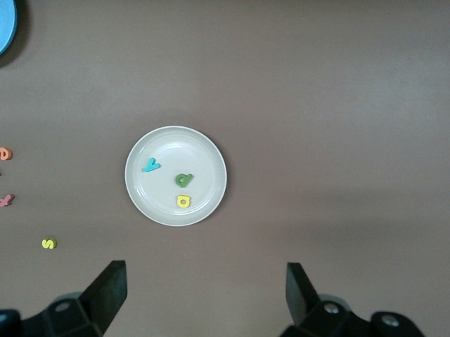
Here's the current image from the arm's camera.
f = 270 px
> To pick up the plate at x=176, y=168, how wide is it across? Report lengths in cm. Reply in plain English.
I'd estimate 19.7 centimetres.
